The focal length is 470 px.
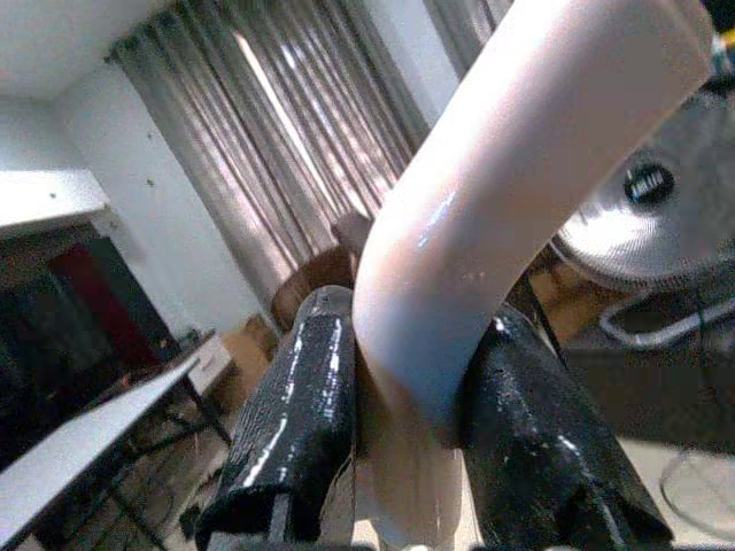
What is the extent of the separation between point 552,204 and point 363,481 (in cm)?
5.4

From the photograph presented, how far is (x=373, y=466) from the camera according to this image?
0.077 metres

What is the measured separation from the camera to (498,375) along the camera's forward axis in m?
0.065

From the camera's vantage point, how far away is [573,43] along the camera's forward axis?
0.058 m

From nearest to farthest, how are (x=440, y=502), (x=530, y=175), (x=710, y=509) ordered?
(x=530, y=175)
(x=440, y=502)
(x=710, y=509)

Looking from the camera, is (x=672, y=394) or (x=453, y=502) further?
(x=672, y=394)

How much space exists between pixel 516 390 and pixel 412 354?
1.5cm

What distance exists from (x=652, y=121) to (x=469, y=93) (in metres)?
0.025

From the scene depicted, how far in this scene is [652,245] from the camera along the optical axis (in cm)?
92.4

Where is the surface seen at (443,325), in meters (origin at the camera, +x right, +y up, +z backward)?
(0.011, -0.008, -0.066)

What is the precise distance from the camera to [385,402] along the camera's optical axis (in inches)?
2.80

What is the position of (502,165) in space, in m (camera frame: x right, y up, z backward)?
(0.018, 0.014, -0.061)

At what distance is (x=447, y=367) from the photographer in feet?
0.224

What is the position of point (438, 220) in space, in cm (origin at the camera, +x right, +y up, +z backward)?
(1.0, 0.7, -6.3)

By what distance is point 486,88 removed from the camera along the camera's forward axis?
0.062 metres

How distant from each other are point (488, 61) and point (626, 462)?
0.181ft

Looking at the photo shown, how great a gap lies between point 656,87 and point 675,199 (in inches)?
40.63

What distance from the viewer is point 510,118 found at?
0.198 ft

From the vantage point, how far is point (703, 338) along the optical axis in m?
0.895

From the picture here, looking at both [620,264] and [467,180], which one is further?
[620,264]

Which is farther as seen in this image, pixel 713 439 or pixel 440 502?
pixel 713 439

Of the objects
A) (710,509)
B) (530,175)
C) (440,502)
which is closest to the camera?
(530,175)
